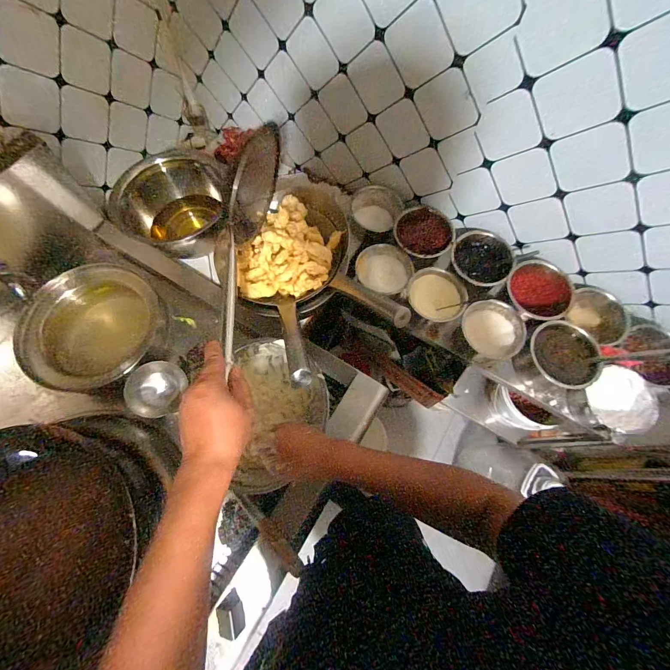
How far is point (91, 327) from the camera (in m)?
0.71
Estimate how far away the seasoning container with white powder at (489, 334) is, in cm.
70.4
